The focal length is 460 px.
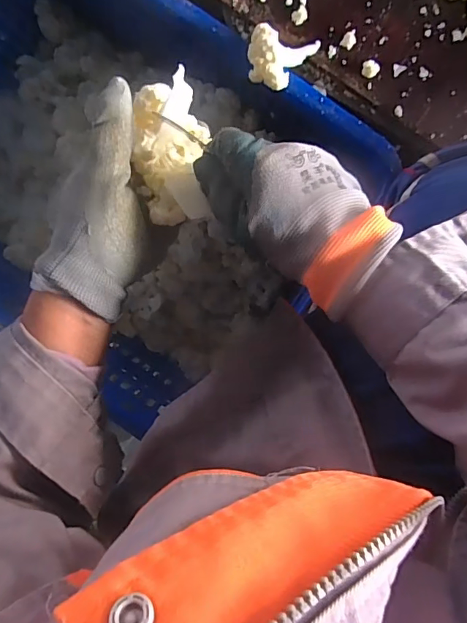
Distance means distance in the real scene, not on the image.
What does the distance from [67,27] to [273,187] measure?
1.617 feet

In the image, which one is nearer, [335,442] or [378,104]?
[335,442]

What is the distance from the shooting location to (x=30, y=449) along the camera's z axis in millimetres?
289

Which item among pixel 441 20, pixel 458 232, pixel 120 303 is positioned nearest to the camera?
pixel 458 232

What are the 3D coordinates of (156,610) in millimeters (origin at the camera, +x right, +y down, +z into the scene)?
(-22, 84, 128)

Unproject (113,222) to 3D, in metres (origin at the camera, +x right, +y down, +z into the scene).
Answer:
(-0.078, -0.057, 0.294)

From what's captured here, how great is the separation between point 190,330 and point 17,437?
0.321 metres

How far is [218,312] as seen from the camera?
1.930 feet

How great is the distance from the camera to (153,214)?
323 mm

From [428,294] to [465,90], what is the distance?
0.762 feet

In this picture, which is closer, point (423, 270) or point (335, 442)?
point (423, 270)

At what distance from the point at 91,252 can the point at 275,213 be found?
0.121 m

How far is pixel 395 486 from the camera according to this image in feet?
0.644

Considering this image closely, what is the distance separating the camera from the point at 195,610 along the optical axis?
12.9cm

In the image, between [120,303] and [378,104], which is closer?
[120,303]

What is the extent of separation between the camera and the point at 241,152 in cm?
28.2

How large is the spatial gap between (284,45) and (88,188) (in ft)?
0.732

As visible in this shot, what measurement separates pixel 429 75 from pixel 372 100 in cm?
4.8

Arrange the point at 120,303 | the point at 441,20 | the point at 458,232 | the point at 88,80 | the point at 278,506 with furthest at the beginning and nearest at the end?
the point at 88,80 → the point at 441,20 → the point at 120,303 → the point at 458,232 → the point at 278,506

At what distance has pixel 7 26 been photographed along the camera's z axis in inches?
22.66

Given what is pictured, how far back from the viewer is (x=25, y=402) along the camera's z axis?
29.2cm

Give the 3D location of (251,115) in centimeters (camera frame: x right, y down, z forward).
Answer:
(1.9, -21.5, 50.2)

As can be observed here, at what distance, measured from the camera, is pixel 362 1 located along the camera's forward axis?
0.379 metres
